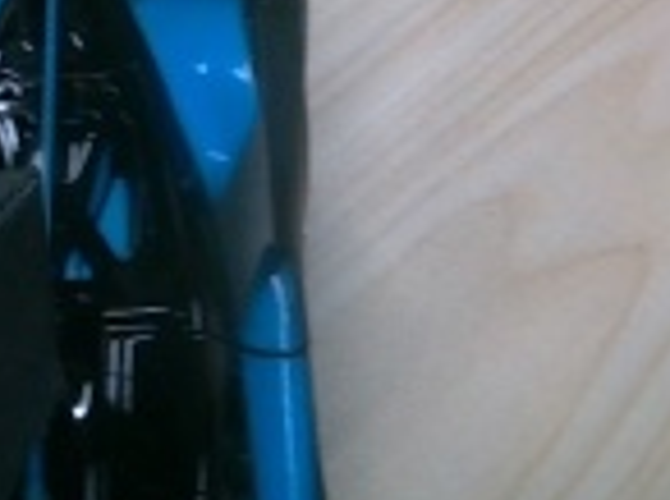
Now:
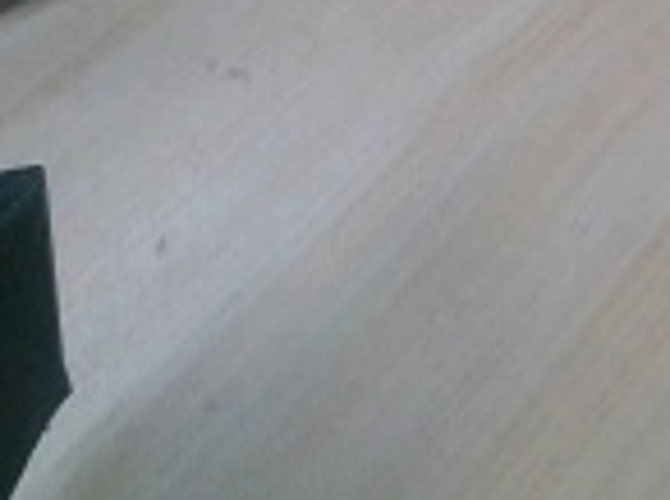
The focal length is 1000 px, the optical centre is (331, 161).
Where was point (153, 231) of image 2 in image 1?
out of view
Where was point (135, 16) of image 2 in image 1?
out of view
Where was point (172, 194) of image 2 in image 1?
out of view
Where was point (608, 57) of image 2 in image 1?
out of view
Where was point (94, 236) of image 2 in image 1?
out of view
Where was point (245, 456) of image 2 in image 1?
out of view
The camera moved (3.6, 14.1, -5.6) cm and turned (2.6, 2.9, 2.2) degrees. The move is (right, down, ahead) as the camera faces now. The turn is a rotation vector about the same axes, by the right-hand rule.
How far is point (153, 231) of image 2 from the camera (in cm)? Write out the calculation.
Same point in image 1: out of view, so can't triangulate
Depth by eye ≈ 14.9 cm
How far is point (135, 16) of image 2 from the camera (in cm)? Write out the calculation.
Same point in image 1: out of view, so can't triangulate
Depth by eye ≈ 16.6 cm
